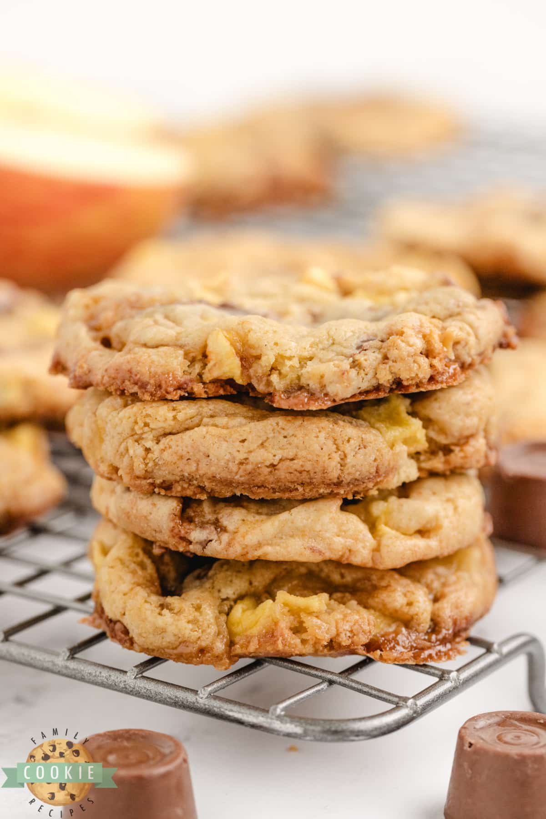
| depth reading for the golden brown cookie located at <271, 346> | 10.2 inches |
| the bottom cookie in stack located at <283, 604> camera depth | 10.4 inches |
| depth order pixel <118, 539> vs pixel <25, 401> - farther | pixel <25, 401> |
| distance camera to pixel <14, 396> | 14.3 inches |
| pixel <460, 533> z distance from camera | 10.9 inches |
| line length the golden brown cookie located at <271, 346> to pixel <118, 539> | 1.9 inches |
